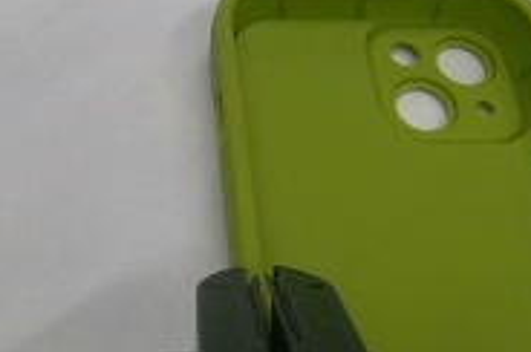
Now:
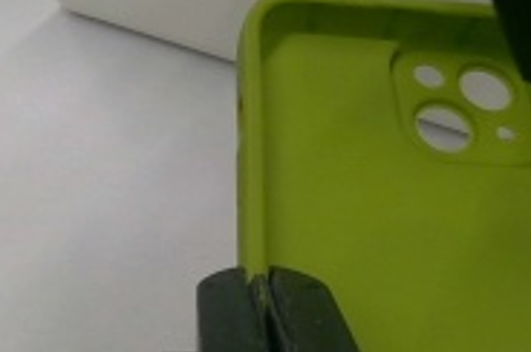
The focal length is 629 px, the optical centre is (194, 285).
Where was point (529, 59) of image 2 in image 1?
moved
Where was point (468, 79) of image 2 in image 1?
moved
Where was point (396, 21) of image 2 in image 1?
moved
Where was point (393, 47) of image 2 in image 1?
moved
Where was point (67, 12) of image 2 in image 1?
out of view
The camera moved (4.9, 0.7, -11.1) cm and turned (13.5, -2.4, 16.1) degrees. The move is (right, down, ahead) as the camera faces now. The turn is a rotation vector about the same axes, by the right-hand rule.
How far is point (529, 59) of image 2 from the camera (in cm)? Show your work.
In image 1: it moved, so can't triangulate
Depth ≈ 10.9 cm
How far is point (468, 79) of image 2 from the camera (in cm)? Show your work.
In image 1: it moved, so can't triangulate
Depth ≈ 14.2 cm
